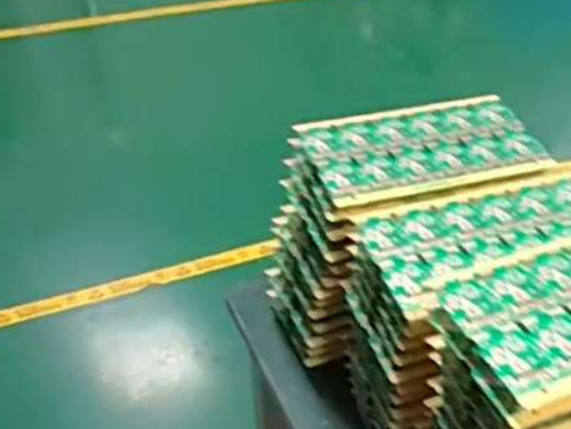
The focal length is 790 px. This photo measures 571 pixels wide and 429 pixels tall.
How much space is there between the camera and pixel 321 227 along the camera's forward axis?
57.8 centimetres

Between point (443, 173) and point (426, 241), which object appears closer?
point (426, 241)

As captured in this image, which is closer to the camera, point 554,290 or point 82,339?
point 554,290

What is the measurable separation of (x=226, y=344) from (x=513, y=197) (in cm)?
126.7

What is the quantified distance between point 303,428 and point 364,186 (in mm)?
226

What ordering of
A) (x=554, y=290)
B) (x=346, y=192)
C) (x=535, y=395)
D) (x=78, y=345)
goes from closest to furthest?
(x=535, y=395) → (x=554, y=290) → (x=346, y=192) → (x=78, y=345)

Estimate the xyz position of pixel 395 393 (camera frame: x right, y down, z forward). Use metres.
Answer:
(0.073, 0.118, 0.512)

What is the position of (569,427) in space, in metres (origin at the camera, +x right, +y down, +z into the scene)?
(0.142, 0.107, 0.380)

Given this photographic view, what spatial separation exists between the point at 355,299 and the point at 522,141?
0.192m

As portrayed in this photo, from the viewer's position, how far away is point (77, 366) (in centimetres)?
175.4

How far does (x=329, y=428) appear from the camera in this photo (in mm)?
646

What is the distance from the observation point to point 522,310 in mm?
401

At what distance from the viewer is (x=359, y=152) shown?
59.4 centimetres

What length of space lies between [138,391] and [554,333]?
1.435 metres

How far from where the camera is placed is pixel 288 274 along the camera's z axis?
66.5 cm

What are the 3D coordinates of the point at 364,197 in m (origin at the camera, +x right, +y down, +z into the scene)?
(0.056, -0.012, 0.559)

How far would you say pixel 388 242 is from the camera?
19.99 inches

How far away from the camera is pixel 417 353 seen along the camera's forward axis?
48.2 centimetres

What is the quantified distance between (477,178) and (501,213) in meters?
0.046

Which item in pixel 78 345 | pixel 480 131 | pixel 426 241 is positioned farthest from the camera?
pixel 78 345

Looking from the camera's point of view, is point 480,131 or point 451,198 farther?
point 480,131

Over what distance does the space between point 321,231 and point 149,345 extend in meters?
1.268

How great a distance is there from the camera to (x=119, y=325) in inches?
71.68
